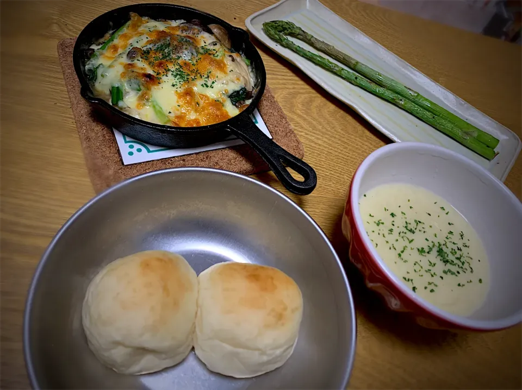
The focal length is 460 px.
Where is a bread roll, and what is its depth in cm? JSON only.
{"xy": [141, 312], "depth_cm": 28.1}
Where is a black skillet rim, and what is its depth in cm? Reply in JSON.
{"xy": [162, 126], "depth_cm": 35.4}
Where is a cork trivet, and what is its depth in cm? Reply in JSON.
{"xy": [110, 153], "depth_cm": 37.7}
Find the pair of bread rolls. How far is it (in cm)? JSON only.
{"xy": [191, 315], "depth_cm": 29.9}
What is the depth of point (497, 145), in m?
0.48
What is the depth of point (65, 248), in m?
0.29
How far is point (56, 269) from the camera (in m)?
0.28
